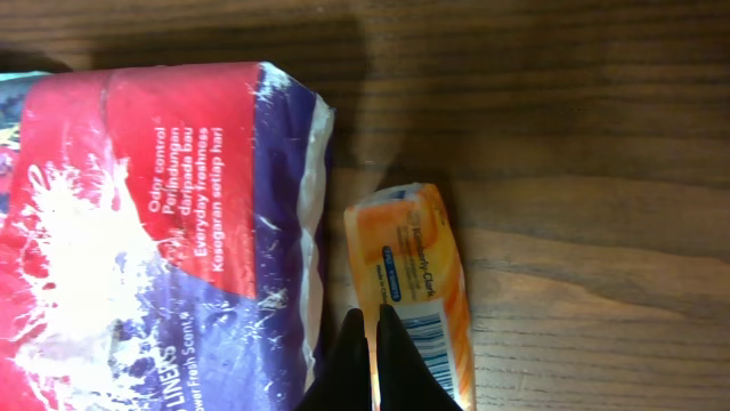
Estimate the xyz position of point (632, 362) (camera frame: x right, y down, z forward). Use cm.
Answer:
(10.0, 5.9, 13.5)

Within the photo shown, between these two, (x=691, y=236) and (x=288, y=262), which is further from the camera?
(x=691, y=236)

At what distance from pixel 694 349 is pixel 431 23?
0.151 m

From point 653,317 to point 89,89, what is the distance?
200 mm

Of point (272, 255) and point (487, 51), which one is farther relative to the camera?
point (487, 51)

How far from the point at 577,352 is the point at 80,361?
16.8 centimetres

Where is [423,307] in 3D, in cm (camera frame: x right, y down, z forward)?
(1.6, 2.6, 9.3)

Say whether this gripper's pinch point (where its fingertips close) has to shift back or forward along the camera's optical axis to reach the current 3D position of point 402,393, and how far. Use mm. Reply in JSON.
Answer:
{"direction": "back", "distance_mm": 38}

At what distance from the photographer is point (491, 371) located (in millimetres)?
146

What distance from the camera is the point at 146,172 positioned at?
0.099 m

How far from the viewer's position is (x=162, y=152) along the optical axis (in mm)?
98

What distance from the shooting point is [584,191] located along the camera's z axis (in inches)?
5.21

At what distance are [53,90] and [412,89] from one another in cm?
11.5

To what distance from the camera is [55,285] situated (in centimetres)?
11.0

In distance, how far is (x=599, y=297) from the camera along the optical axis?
13.5 centimetres

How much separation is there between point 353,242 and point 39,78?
11.0 centimetres

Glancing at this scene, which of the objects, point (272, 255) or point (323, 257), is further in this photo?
point (323, 257)

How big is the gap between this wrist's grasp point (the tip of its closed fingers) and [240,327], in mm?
34

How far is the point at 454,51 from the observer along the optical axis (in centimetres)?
13.6

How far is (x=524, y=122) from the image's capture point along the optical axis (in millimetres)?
134

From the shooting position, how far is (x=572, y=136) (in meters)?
0.131

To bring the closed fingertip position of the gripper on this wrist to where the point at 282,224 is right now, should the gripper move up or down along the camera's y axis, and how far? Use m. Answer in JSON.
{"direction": "up", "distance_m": 0.029}

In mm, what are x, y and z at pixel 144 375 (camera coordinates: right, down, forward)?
(-60, 47, 101)

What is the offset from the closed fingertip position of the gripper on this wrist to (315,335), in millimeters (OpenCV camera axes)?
(-16, 10, 31)

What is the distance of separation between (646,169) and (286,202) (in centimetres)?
12.3
